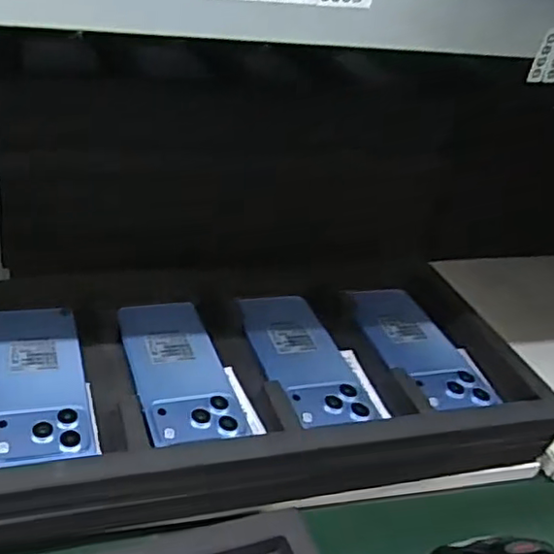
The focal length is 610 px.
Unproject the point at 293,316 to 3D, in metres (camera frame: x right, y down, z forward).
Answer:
(0.013, 0.036, 0.563)

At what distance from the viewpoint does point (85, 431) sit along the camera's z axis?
0.411 meters

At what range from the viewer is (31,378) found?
0.432m

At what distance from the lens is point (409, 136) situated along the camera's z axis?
61.9 centimetres

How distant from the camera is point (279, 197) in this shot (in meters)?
0.592

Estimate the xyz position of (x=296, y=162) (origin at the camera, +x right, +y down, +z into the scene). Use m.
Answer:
(0.016, -0.110, 0.593)

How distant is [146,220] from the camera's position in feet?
1.907

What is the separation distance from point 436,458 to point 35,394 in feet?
1.013

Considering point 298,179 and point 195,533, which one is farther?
point 298,179

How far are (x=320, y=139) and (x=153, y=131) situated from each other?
6.31 inches

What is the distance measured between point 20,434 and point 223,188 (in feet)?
0.984

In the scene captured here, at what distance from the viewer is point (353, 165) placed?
24.14 inches

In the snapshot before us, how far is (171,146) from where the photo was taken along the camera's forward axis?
578 mm

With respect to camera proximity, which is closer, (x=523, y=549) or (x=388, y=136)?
(x=523, y=549)

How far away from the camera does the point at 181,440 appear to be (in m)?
0.431

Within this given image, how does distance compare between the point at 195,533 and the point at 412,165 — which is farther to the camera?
the point at 412,165

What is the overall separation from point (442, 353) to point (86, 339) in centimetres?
30.9

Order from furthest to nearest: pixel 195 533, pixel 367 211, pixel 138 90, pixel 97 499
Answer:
pixel 367 211 > pixel 138 90 > pixel 195 533 > pixel 97 499

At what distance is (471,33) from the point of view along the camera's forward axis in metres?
0.356

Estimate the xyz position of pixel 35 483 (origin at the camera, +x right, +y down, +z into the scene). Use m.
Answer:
(-0.152, 0.131, 0.363)

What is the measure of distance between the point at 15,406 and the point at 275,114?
352 millimetres

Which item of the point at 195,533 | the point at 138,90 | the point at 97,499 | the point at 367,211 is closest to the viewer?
the point at 97,499

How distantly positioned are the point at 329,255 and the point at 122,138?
231mm
